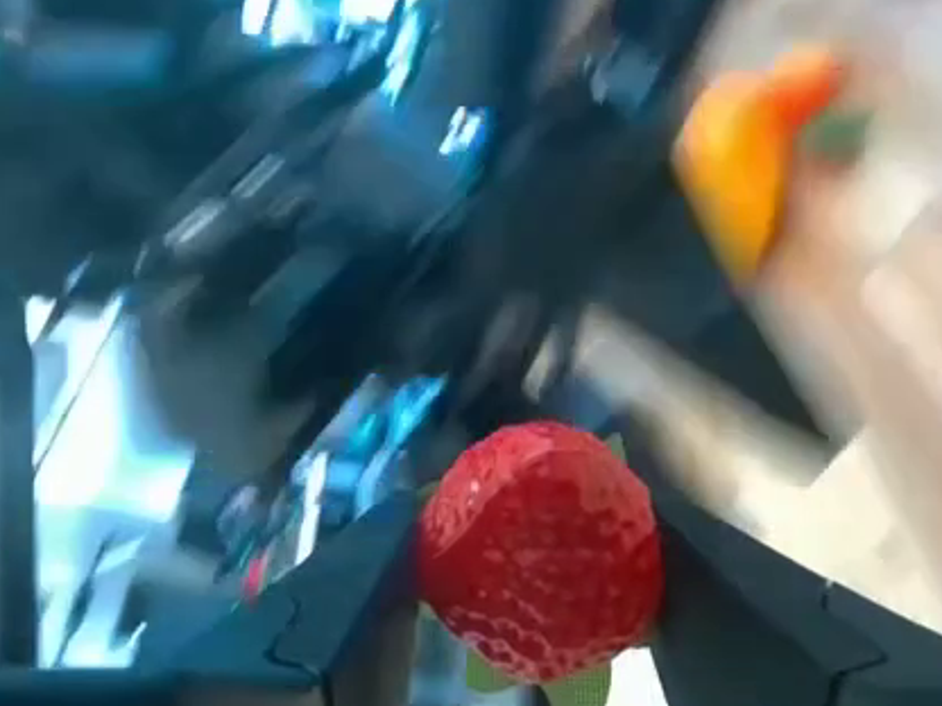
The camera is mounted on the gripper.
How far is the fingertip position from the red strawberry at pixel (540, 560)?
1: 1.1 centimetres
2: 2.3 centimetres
2
